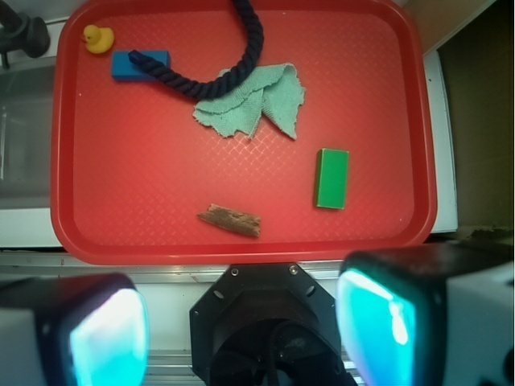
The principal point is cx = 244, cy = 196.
Can you work out the 3D position of the rough brown wood chunk relative to the camera? Please use x right, y down, z forward and give the numbers in cm. [-1.3, 2.3, 27.1]
Where would the yellow rubber duck be in the camera's coordinate system (x right, y down, z forward)? Give x, y, z in cm. [-16.0, -17.2, 27.1]
